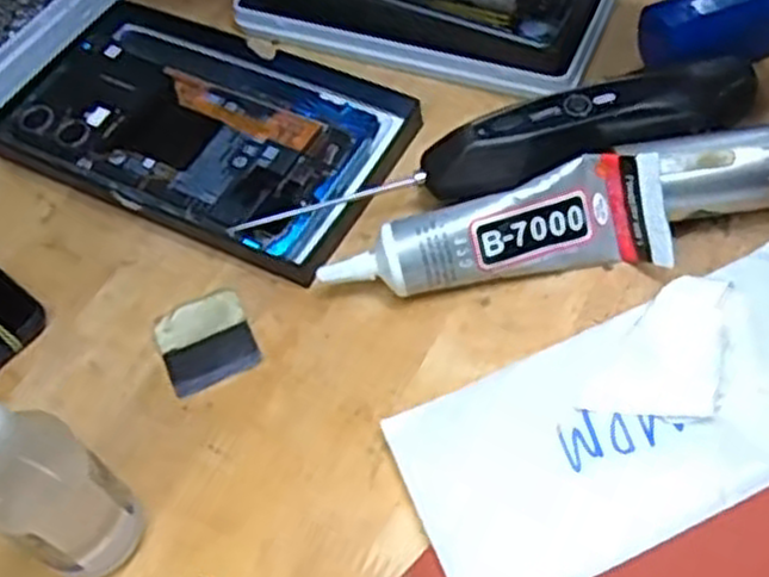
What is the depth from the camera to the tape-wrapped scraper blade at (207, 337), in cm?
36.0
